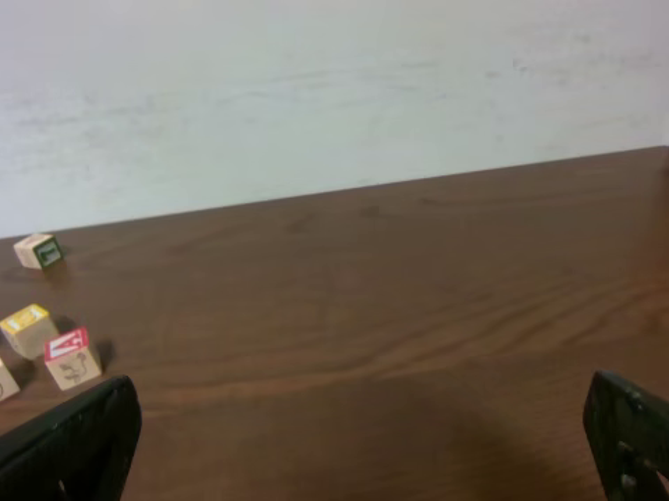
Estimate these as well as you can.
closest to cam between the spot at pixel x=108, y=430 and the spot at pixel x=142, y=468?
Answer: spot at pixel x=108, y=430
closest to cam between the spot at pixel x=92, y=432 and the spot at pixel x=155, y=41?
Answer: spot at pixel x=92, y=432
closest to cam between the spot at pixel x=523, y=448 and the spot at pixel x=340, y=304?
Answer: spot at pixel x=523, y=448
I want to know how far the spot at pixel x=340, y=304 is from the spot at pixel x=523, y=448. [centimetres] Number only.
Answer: 18.6
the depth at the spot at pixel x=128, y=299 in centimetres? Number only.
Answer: 44.0
